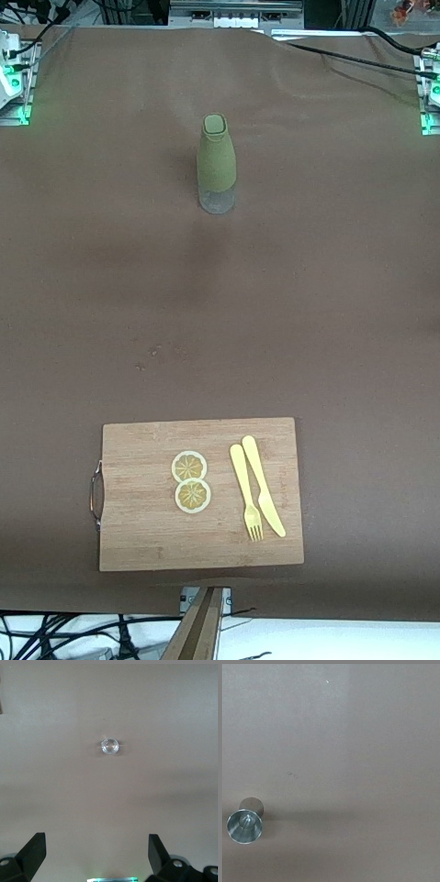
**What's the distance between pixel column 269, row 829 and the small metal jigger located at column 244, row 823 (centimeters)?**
roughly 11.4 cm

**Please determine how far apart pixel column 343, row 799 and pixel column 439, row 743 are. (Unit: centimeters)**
roughly 18.3 cm

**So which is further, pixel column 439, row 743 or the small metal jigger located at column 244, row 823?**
pixel column 439, row 743

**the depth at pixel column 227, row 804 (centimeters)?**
roughly 55.6 cm

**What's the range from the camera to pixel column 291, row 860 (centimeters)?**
roughly 58.3 cm

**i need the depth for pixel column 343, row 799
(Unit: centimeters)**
roughly 58.6 cm

